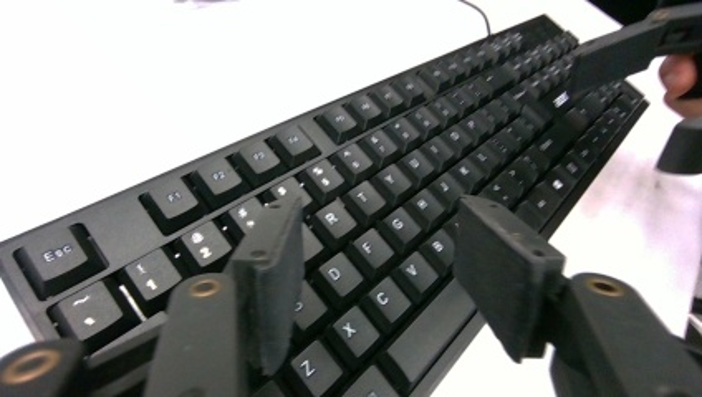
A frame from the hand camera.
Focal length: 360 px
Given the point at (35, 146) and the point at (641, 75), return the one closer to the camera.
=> The point at (35, 146).
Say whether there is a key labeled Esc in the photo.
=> Yes, there is.
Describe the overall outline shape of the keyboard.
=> A long rectangle
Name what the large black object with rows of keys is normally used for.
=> Typing on a computer
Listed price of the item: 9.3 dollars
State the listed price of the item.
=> 9.3 dollars
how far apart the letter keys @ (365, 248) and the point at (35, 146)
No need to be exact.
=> 144 mm.
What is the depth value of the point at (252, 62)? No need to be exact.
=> 216 mm.
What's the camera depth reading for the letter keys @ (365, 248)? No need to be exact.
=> 147 mm.
